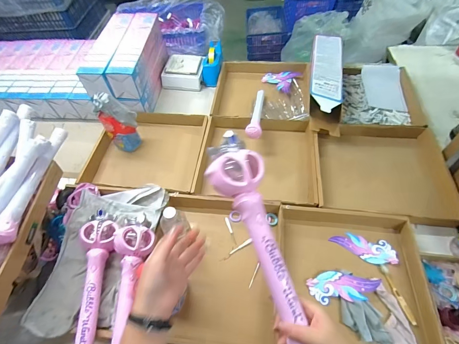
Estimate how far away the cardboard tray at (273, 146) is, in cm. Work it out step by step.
Opposite edges: (195, 170), (315, 170)
Real size ~ 41.7 cm
Size in the image = 315 - 195 = 120 px
Focal length ~ 260 px
Distance = focal length * real size / size in the image = 260 * 41.7 / 120 = 90.3 cm
